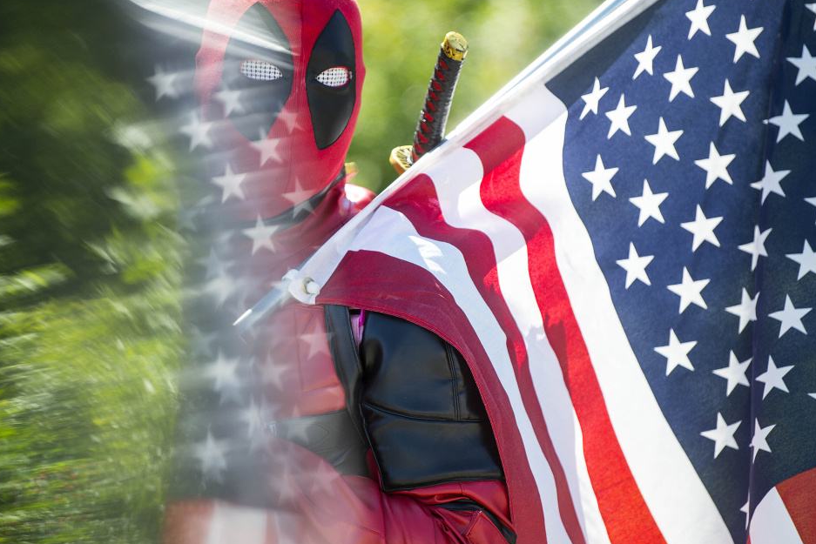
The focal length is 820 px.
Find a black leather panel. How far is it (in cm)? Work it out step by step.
Location: (421, 408)
Edges: (374, 312), (456, 480)
Apparent size = √((456 − 374)² + (480 − 312)²) = 187 px
True size ≈ 14.9 cm
Distance = focal length × true size / apparent size = 820 × 14.9 / 187 = 65.3 cm
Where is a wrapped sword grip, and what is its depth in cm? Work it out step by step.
Location: (439, 95)
Edges: (416, 160), (458, 34)
Apparent size = √((458 − 416)² + (160 − 34)²) = 133 px
True size ≈ 14.0 cm
Distance = focal length × true size / apparent size = 820 × 14.0 / 133 = 86.3 cm
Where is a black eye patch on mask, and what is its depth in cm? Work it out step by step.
Location: (334, 94)
Edges: (327, 147), (337, 10)
Apparent size = √((337 − 327)² + (147 − 10)²) = 137 px
True size ≈ 12.6 cm
Distance = focal length × true size / apparent size = 820 × 12.6 / 137 = 75.4 cm
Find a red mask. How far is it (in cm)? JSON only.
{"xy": [279, 83], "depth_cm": 72.6}
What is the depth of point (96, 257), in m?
0.38
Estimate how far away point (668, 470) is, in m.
0.66
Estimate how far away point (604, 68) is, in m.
0.69
